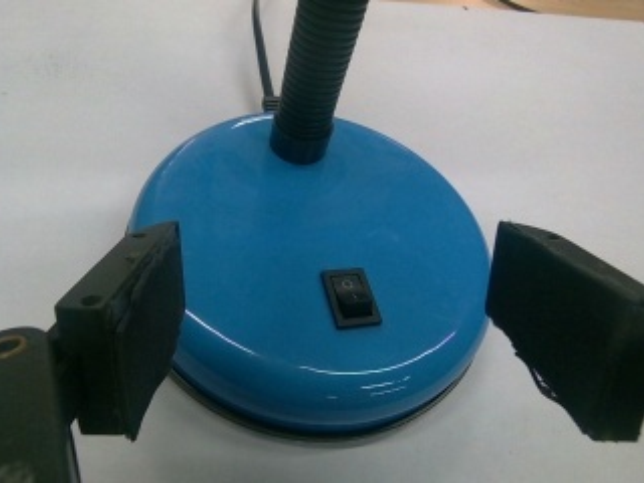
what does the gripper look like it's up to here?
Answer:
probably operating a lamp's switch
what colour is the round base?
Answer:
The round base is blue.
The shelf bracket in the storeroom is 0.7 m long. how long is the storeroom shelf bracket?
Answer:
0.7 m
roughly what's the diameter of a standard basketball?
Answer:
about 24 cm
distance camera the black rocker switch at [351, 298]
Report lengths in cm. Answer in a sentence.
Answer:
It's 14.3 centimeters away.
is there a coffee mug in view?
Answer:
no, no mug
